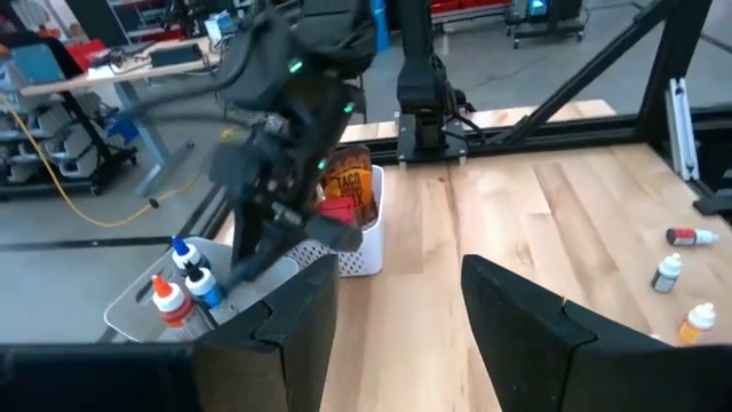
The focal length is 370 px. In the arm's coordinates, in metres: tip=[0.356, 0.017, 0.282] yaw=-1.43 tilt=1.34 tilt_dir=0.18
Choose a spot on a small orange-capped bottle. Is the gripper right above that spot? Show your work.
Small orange-capped bottle: pixel (698, 324)
Where the gripper would land: below the image
Offset right in the image ≈ 0.263 m
Offset up in the image ≈ 0.150 m
Image right, in the arm's axes = (cos(yaw), sin(yaw)) = (cos(-1.43), sin(-1.43)) = (0.140, -0.990)
Image up, in the arm's axes = (-sin(yaw), cos(yaw)) = (0.990, 0.140)
Move = offset right × image right + offset up × image up = 0.263 × (0.140, -0.990) + 0.150 × (0.990, 0.140) = (0.185, -0.239) m
Target = tip + move = (0.356, 0.017) + (0.185, -0.239) = (0.541, -0.222) m
Distance to move = √(0.185² + (-0.239)²) = 0.302 m
Lined up (within 0.02 m)? 0.302 ≥ 0.02, so no
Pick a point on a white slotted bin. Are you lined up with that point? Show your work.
White slotted bin: pixel (359, 263)
Where the gripper would land: below the image
Offset right in the image ≈ -0.062 m
Offset up in the image ≈ 0.275 m
Image right, in the arm's axes = (cos(yaw), sin(yaw)) = (cos(-1.43), sin(-1.43)) = (0.140, -0.990)
Image up, in the arm's axes = (-sin(yaw), cos(yaw)) = (0.990, 0.140)
Move = offset right × image right + offset up × image up = -0.062 × (0.140, -0.990) + 0.275 × (0.990, 0.140) = (0.264, 0.100) m
Target = tip + move = (0.356, 0.017) + (0.264, 0.100) = (0.620, 0.117) m
Distance to move = √(0.264² + 0.100²) = 0.282 m
Lined up (within 0.02 m)? 0.282 ≥ 0.02, so no
